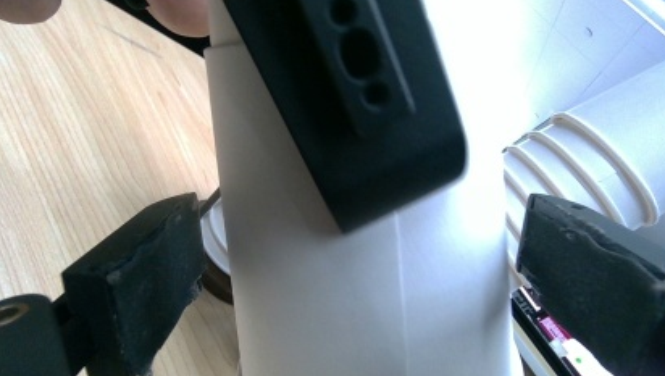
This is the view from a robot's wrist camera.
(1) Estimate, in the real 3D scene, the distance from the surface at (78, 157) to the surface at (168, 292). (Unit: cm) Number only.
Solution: 23.9
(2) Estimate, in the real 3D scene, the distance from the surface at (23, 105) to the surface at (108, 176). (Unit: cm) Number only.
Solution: 7.0
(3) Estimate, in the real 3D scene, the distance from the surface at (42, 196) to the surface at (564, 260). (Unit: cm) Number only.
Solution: 26.3
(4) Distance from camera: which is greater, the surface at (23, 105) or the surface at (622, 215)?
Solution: surface at (23, 105)
